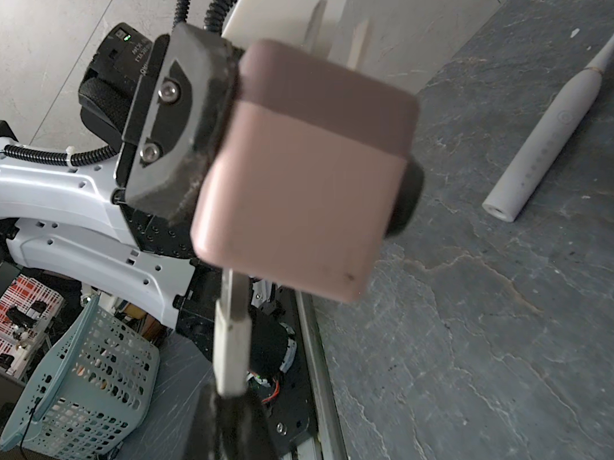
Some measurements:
What depth does the camera see the USB plug at x=232, y=335 at?
[A] 0.382 m
[B] 0.086 m
[C] 0.181 m
Answer:
[B]
What's the distance to the spot at x=97, y=455 from the camera position?
[A] 0.675 m
[B] 1.155 m
[C] 0.394 m
Answer:
[A]
what is distance between the spot at x=118, y=362 and the USB plug at x=232, y=335
[A] 0.676 m
[B] 1.752 m
[C] 1.088 m
Answer:
[A]
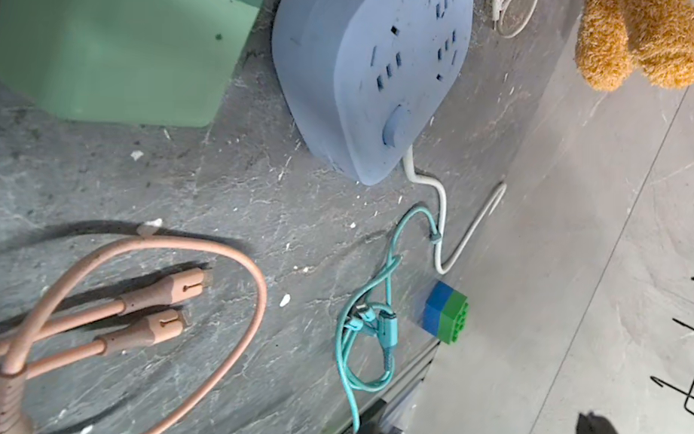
What depth does the camera see the blue power strip at x=380, y=22 at?
[A] 0.036 m
[B] 0.078 m
[C] 0.016 m
[D] 0.171 m
Answer:
[D]
What's the distance to the spot at x=654, y=47 from the camera position?
[A] 0.255 m
[B] 0.401 m
Answer:
[B]
what is distance between the blue power strip at x=380, y=22 and the spot at x=160, y=346
[A] 0.138 m
[B] 0.229 m
Answer:
[A]
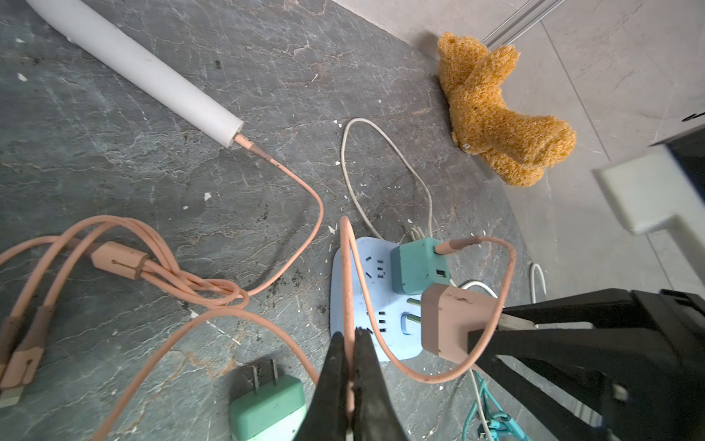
What depth does the camera see the blue power strip at x=380, y=290 at?
[A] 0.126 m
[B] 0.073 m
[C] 0.218 m
Answer:
[C]
What's the distance to the white electric toothbrush at x=152, y=75 from the camera position?
[A] 0.077 m
[B] 0.171 m
[C] 0.255 m
[D] 0.115 m
Answer:
[B]
what is distance between the spot at x=430, y=110 and the spot at x=531, y=408
[A] 0.303 m
[B] 0.443 m
[C] 0.648 m
Answer:
[B]
